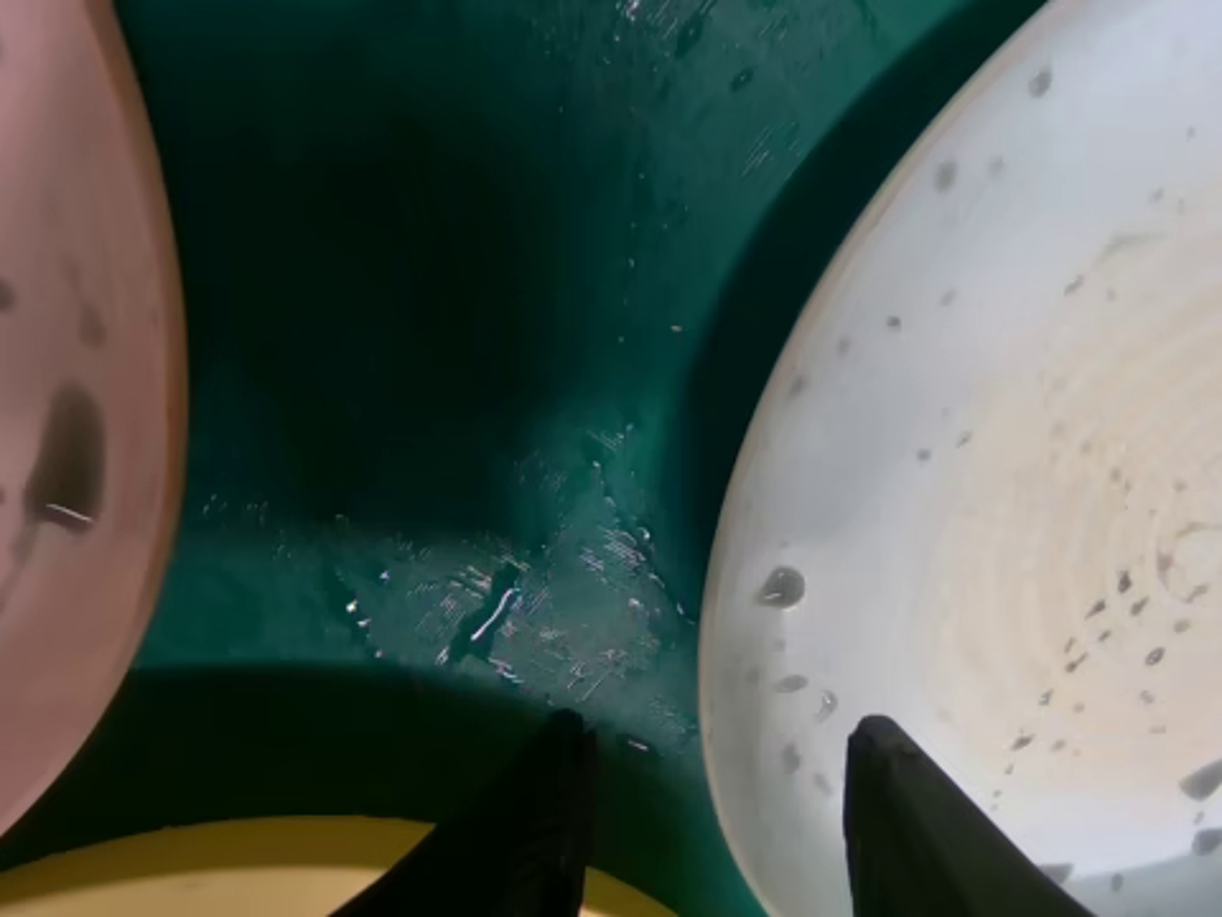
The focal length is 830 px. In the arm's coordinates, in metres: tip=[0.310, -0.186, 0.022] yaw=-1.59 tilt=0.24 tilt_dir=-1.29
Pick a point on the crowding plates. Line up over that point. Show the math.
Crowding plates: at (1126, 510)
Spot straight below the gripper: (673, 626)
Gap right in the picture ~ 0.071 m
Gap up in the picture ~ 0.012 m
Picture right, in the arm's axes = (cos(yaw), sin(yaw)) = (cos(-1.59), sin(-1.59)) = (-0.019, -1.000)
Picture up, in the arm's axes = (-sin(yaw), cos(yaw)) = (1.000, -0.019)
Move = gap right * picture right + gap up * picture up = 0.071 * (-0.019, -1.000) + 0.012 * (1.000, -0.019) = (0.011, -0.071) m
Target = tip + move = (0.310, -0.186) + (0.011, -0.071) = (0.321, -0.257) m
Distance to move = sqrt(0.011**2 + (-0.071)**2) = 0.072 m
Lined up already (within 0.02 m)? 0.072 >= 0.02, so no
